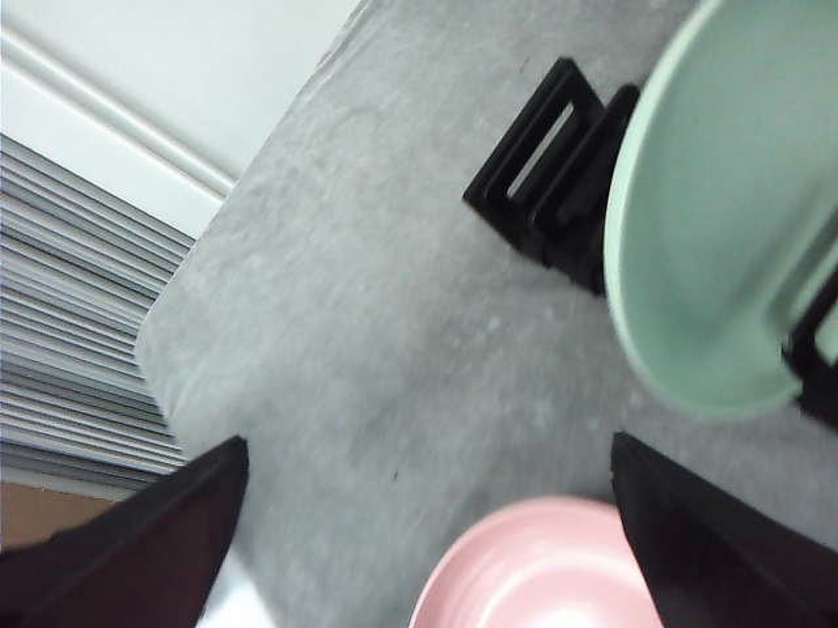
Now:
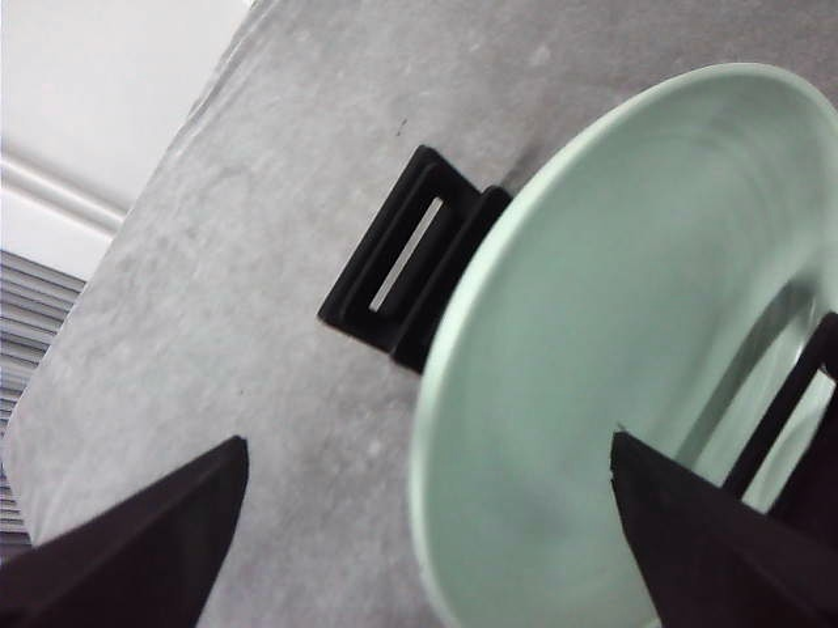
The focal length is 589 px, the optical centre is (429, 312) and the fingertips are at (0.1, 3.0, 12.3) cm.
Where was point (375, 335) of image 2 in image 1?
[507, 221]
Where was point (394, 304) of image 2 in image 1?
[528, 191]
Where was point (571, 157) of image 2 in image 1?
out of view
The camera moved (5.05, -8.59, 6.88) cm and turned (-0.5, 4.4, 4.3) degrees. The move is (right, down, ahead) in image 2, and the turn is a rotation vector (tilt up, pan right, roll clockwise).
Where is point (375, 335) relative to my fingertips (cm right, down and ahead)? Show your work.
In image 1: (507, 221)
Lens distortion: small
Corrected for the turn = (507, 221) rotated by (0.5, -4.4, -4.3) degrees = (454, 212)
Disparity in y = 212 - 335 = -123 px
Pixels from centre = 212 - 312 = -100 px
Depth = (focal length × move down - pixels from centre × move ahead) / disparity = (589 × (-8.59) - (-100) × 6.88) / (-123) = (-5059.51 - (-688)) / (-123) = -4371.51 / (-123) = 35.5 cm
Right of the camera = (x - centre x) × depth / focal length = (375 - 429) × 35.5 / 589 = -3.3 cm
Down from the camera = (y - centre y) × depth / focal length = (335 - 312) × 35.5 / 589 = 1.4 cm
Offset = (right, down, depth) - fingertips = (-3.3, 1.4, 35.5) - (0.1, 3.0, 12.3) = (-3.4, -1.6, 23.2) cm
Between the fingers? no
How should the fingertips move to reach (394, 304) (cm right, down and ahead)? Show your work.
In image 1: (528, 191)
Lens distortion: small
Corrected for the turn = (528, 191) rotated by (0.5, -4.4, -4.3) degrees = (473, 181)
Disparity in y = 181 - 304 = -123 px
Pixels from centre = 181 - 312 = -131 px
Depth = (focal length × move down - pixels from centre × move ahead) / disparity = (589 × (-8.59) - (-131) × 6.88) / (-123) = (-5059.51 - (-901.28)) / (-123) = -4158.23 / (-123) = 33.8 cm
Right of the camera = (x - centre x) × depth / focal length = (394 - 429) × 33.8 / 589 = -2.0 cm
Down from the camera = (y - centre y) × depth / focal length = (304 - 312) × 33.8 / 589 = -0.5 cm
Offset = (right, down, depth) - fingertips = (-2.0, -0.5, 33.8) - (0.1, 3.0, 12.3) = (-2.1, -3.5, 21.5) cm
Between the fingers? no
